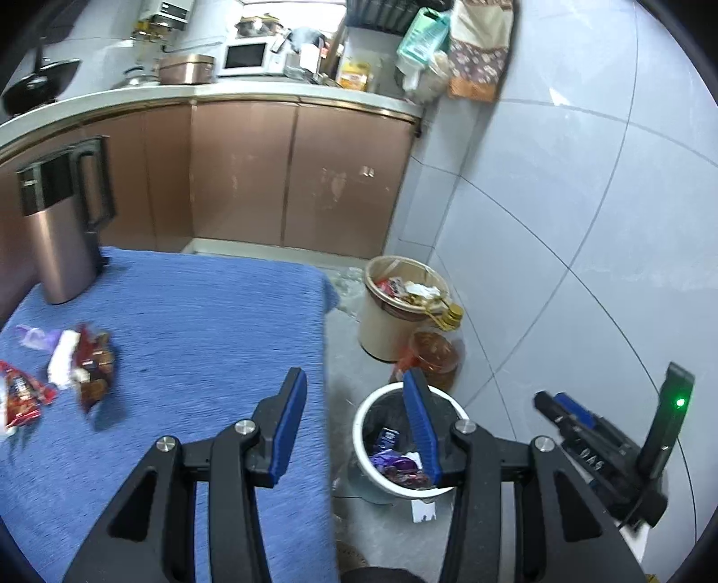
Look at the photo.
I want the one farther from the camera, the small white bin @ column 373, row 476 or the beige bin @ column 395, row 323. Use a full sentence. Of the pair the small white bin @ column 373, row 476 and the beige bin @ column 395, row 323, the one farther out is the beige bin.
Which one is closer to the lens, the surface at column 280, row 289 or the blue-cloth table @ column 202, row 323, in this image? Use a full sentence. Out of the surface at column 280, row 289 and the blue-cloth table @ column 202, row 323, closest to the camera is the blue-cloth table @ column 202, row 323.
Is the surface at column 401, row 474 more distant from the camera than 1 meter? no
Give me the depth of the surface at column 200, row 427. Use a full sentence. From where the picture was taken, the surface at column 200, row 427 is about 0.21 meters away.
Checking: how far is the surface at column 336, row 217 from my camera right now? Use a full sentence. Seen from the camera, the surface at column 336, row 217 lies at a depth of 1.12 meters.
